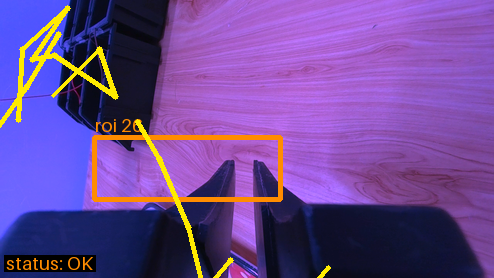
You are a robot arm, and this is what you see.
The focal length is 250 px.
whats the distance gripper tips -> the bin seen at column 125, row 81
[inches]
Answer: approx. 11.6 inches
